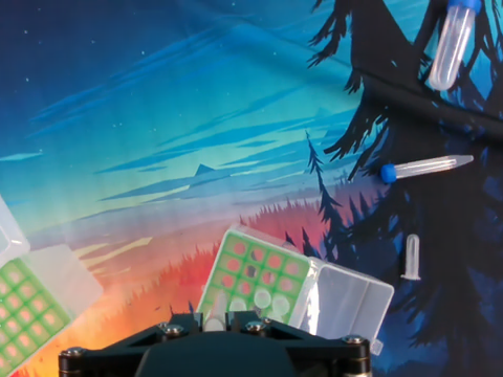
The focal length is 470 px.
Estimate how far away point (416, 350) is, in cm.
57.9
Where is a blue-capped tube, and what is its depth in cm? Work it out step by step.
Pixel: (439, 82)
Edge pixels: (439, 40), (465, 47)
Size in pixels = √((465 - 439)² + (47 - 40)²) = 27 px
Real size ≈ 2.9 cm
Distance from the camera = focal length · real size / size in pixels = 470 · 2.9 / 27 = 50.5 cm
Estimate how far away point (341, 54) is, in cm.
56.9
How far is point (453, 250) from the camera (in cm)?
57.1
